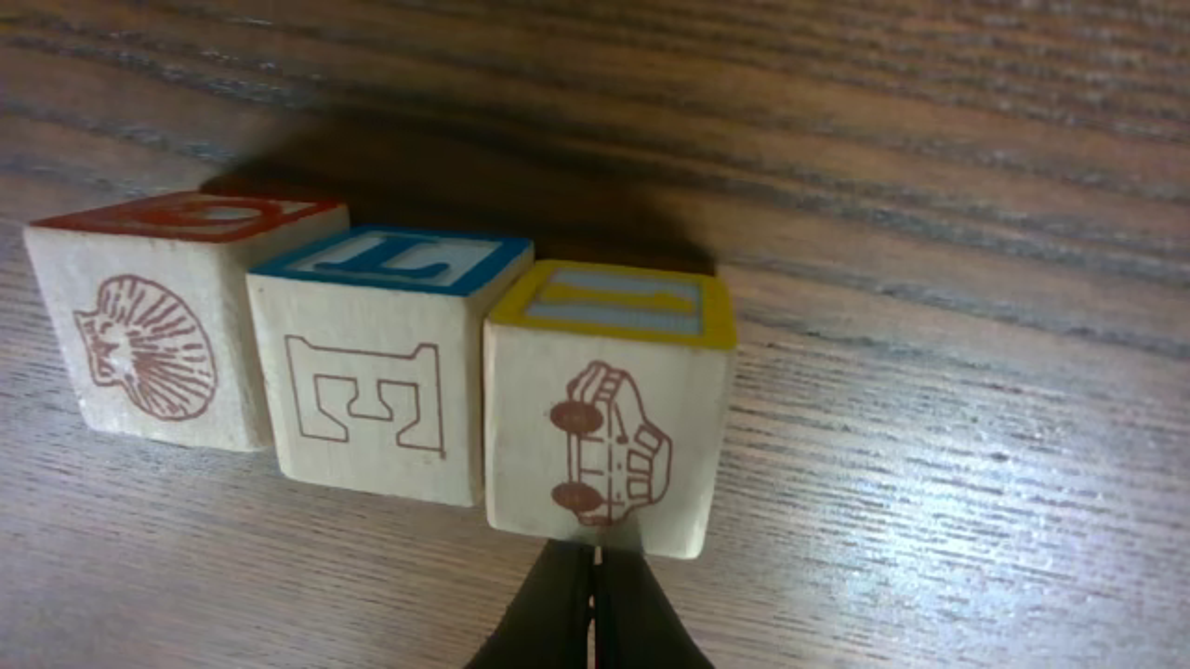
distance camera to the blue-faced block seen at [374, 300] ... 7.2 centimetres
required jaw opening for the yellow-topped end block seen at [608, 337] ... 2.9 centimetres
